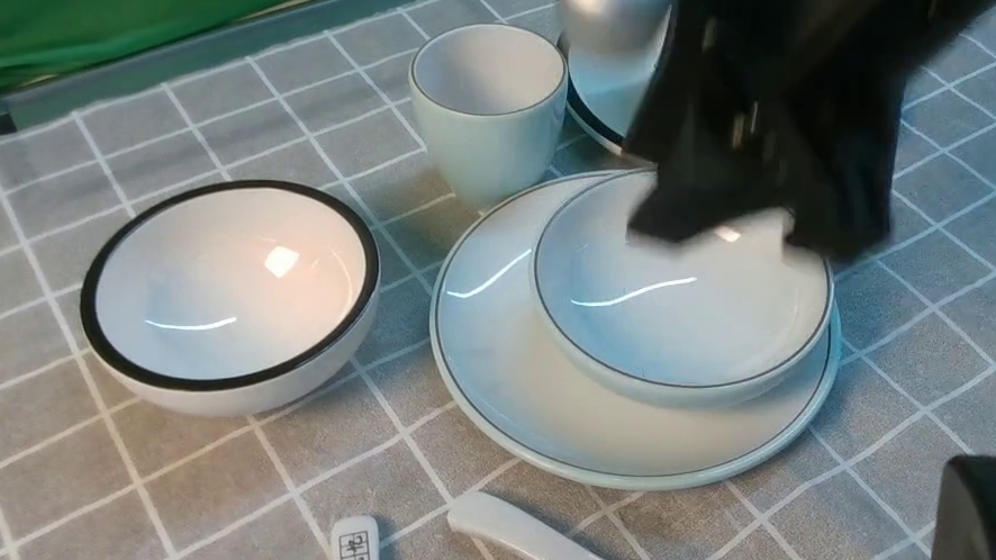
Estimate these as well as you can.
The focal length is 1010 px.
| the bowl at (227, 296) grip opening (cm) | 11.3 |
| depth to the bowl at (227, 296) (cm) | 43.8 |
